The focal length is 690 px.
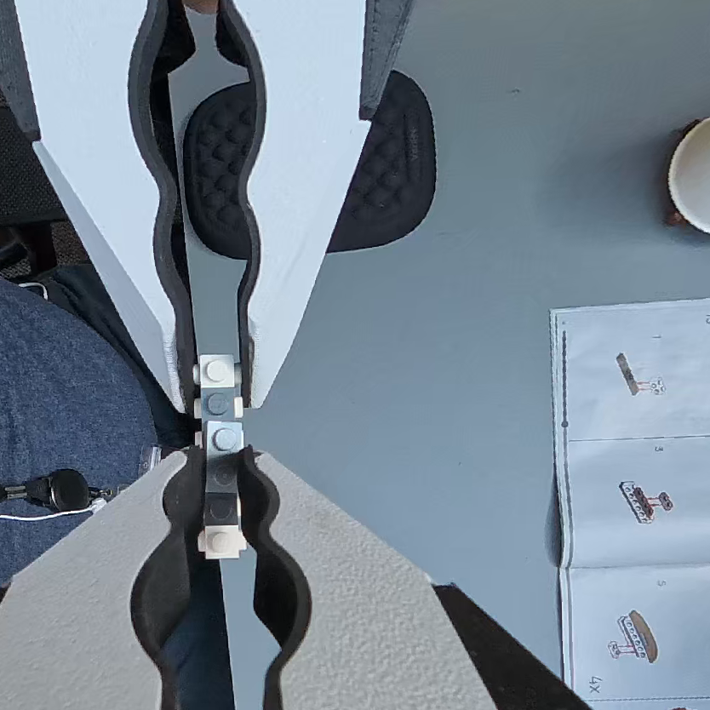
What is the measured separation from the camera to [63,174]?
0.139m

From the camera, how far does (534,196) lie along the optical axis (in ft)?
1.905

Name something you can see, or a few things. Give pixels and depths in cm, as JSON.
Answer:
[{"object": "strip", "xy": [220, 449], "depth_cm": 14.4}, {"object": "table", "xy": [521, 193], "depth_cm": 58.0}]

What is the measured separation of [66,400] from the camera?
46.4 cm

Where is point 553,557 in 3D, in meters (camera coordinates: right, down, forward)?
(0.148, 0.157, 0.531)

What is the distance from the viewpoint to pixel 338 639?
0.081 meters

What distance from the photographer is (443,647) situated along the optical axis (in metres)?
0.082

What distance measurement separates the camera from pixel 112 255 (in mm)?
144

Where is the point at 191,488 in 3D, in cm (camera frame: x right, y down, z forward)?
(-2.9, 2.4, 11.7)

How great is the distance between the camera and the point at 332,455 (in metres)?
0.532

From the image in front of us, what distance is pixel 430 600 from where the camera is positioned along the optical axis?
0.091 m
